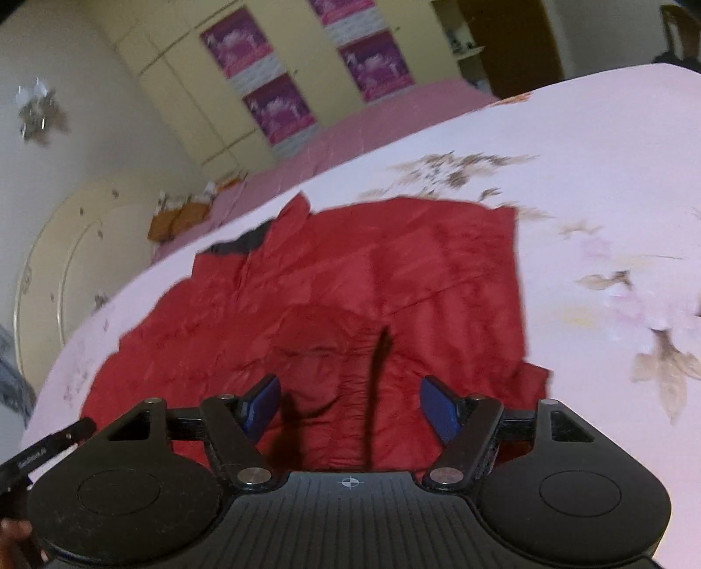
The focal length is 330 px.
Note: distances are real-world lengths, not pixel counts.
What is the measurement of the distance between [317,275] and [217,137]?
2.496 m

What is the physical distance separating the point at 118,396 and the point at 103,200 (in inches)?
63.83

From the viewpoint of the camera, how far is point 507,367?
14.8 centimetres

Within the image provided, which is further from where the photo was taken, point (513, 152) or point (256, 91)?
point (256, 91)

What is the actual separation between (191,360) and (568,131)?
478 millimetres

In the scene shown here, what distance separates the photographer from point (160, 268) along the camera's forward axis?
1.866 ft

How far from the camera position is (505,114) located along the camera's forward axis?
367 millimetres

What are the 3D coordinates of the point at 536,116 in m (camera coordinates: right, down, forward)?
(0.244, -0.247, 0.329)

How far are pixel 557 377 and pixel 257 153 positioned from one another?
2.608 meters

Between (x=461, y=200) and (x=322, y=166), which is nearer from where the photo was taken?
(x=461, y=200)

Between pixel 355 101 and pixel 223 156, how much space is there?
1122mm

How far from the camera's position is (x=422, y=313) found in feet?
0.641

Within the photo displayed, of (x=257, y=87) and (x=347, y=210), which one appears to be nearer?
(x=347, y=210)

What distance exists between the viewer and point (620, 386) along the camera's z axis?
0.122 m

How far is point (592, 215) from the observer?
0.648 ft

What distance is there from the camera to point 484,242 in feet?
0.673

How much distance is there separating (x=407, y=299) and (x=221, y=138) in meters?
2.574

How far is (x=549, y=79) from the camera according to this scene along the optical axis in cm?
207.7

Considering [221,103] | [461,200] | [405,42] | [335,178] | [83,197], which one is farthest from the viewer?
[221,103]

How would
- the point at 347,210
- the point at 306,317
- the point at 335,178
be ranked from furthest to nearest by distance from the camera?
the point at 335,178 > the point at 347,210 > the point at 306,317

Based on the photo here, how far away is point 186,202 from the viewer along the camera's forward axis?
174.8cm

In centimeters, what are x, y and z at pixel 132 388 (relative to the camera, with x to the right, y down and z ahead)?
(-25.1, 9.8, 30.2)

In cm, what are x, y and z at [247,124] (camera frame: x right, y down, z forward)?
(-78.9, -134.6, 211.8)
